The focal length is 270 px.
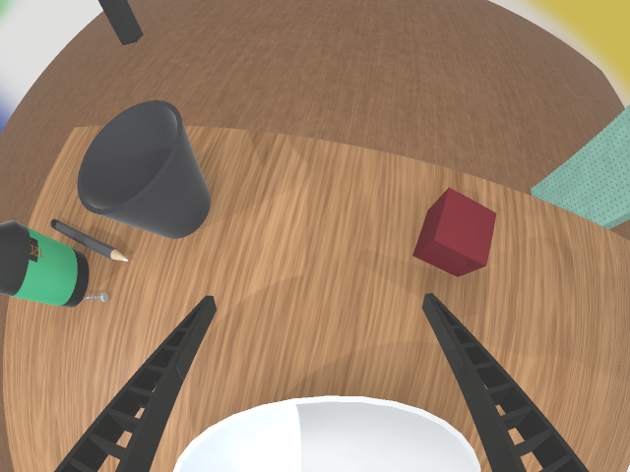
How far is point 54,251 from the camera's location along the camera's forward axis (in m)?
0.134

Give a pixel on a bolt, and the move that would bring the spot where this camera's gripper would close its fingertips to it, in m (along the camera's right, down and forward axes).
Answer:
(102, 298), offset (-0.165, 0.023, 0.063)

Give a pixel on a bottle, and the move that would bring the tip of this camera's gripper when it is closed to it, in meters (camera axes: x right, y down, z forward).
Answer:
(40, 267), offset (-0.194, -0.003, 0.022)

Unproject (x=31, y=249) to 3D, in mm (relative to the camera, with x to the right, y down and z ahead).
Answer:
(-194, 9, 109)

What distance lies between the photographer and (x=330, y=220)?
183mm

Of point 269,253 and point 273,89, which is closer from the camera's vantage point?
point 269,253

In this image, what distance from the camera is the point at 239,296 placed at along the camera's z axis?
0.167m

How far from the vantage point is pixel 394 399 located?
0.476 feet

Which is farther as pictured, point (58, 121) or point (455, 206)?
point (58, 121)

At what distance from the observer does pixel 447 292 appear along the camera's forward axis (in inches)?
6.56

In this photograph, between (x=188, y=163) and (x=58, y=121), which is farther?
(x=58, y=121)

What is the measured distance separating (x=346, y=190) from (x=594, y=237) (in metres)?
0.284

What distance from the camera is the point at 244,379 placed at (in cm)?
15.0

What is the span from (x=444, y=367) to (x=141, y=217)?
20.6 centimetres

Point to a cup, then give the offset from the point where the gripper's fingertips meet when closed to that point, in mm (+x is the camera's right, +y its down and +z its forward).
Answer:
(136, 163), offset (-128, -76, 61)

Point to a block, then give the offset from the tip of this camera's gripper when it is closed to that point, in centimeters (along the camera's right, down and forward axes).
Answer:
(456, 234), offset (8.0, -2.6, 4.5)

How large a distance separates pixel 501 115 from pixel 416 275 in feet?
6.296

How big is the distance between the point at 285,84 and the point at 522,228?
5.191ft

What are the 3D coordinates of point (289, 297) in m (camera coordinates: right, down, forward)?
(-0.016, 0.039, 0.167)

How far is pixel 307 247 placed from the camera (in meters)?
0.177

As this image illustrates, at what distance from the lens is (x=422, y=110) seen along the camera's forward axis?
1.367m

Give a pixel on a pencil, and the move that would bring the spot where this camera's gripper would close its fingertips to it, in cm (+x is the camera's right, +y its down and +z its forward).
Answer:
(88, 241), offset (-19.3, -2.0, 7.5)
